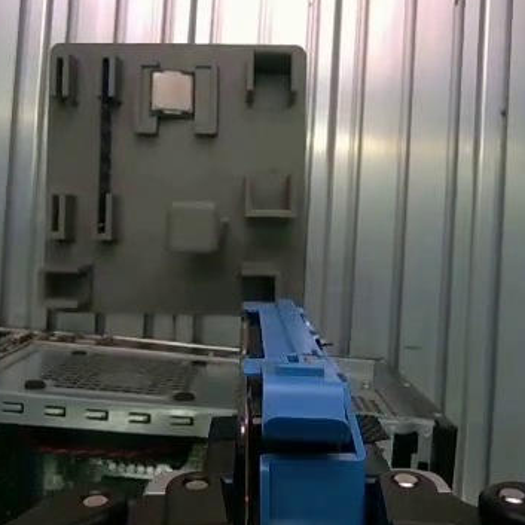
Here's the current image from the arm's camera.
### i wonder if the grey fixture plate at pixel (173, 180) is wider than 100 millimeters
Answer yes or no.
Yes

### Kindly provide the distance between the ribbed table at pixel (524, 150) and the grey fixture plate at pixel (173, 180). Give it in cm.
Roughly 28.9 centimeters

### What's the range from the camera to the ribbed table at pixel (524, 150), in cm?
Roughly 48.6 centimeters

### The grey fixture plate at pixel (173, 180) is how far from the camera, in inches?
Roughly 18.6 inches

